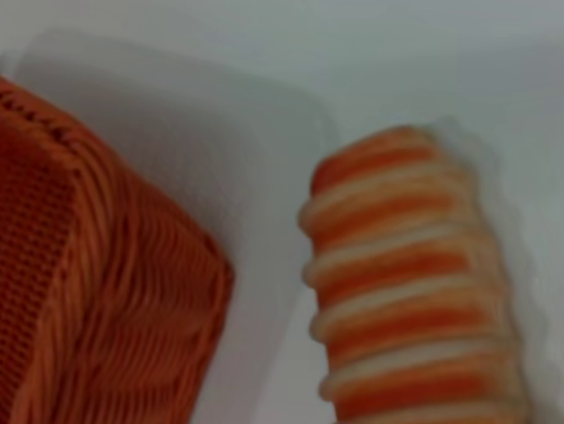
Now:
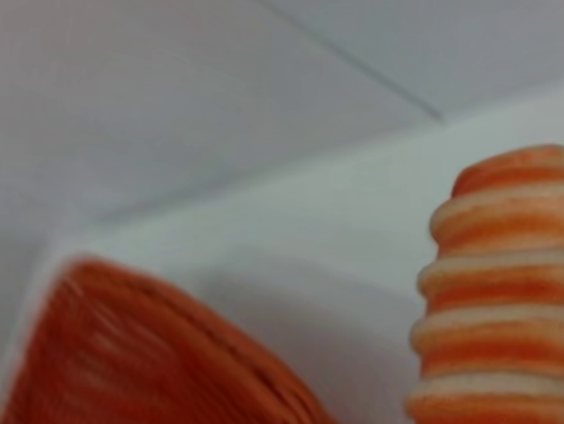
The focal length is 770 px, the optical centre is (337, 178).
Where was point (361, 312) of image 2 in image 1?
[178, 84]
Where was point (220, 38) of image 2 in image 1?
out of view
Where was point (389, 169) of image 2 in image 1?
out of view
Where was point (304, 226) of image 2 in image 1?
[118, 2]
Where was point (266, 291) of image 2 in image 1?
[83, 72]
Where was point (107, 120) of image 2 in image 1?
out of view
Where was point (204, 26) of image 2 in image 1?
out of view
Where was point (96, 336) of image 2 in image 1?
out of view
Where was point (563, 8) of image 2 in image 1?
out of view
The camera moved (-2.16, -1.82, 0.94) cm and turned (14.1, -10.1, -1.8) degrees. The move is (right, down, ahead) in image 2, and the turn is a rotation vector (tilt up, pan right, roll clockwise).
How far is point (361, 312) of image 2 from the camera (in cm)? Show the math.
Same point in image 1: (178, 84)
Lens distortion: small
Corrected for the turn = (178, 84) rotated by (-14.1, 10.1, 1.8) degrees = (317, 272)
Shift in x = 317 − 361 = -44 px
Pixels from centre = 317 − 337 = -20 px
Depth = (focal length × move right − pixels from centre × move ahead) / shift = (770 × (-2.16) − (-20) × 0.94) / (-44) = (-1663.2 − (-18.8)) / (-44) = -1644.4 / (-44) = 37.4 cm
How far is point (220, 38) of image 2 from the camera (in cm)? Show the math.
Same point in image 1: out of view, so can't triangulate
Estimated depth ≈ 36.2 cm
